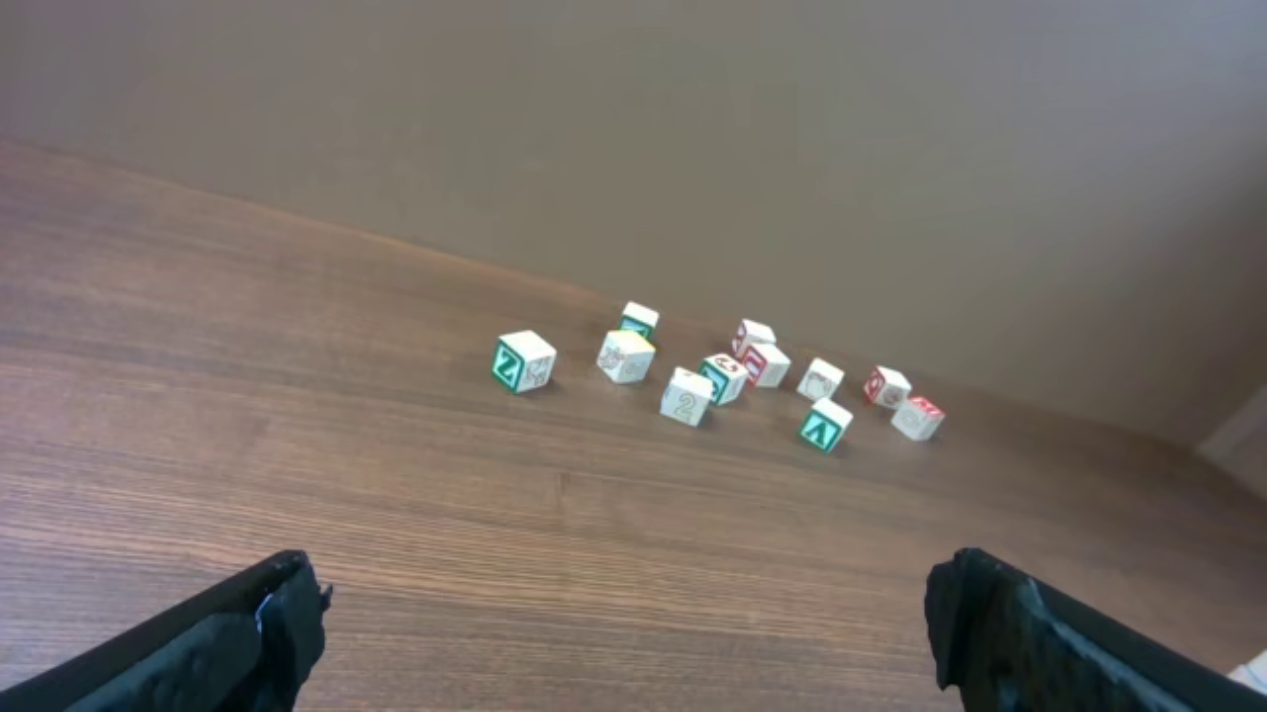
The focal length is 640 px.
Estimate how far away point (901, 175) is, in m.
0.629
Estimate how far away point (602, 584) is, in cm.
32.6
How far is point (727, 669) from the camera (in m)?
0.308
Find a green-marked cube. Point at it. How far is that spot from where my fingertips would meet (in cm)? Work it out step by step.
Where the fingertips would meet: at (628, 584), depth: about 9.5 cm
Green-marked cube: at (525, 355), depth: about 43.7 cm
Forward = object depth - fingertip depth = 43.7 - 9.5 = 34.2 cm
Right of the fingertips: about -7.3 cm
Down from the fingertips: about -3.5 cm
Distance = sqrt(forward^2 + right^2 + down^2) = sqrt(34.2^2 + (-7.3)^2 + (-3.5)^2) = 35.1 cm
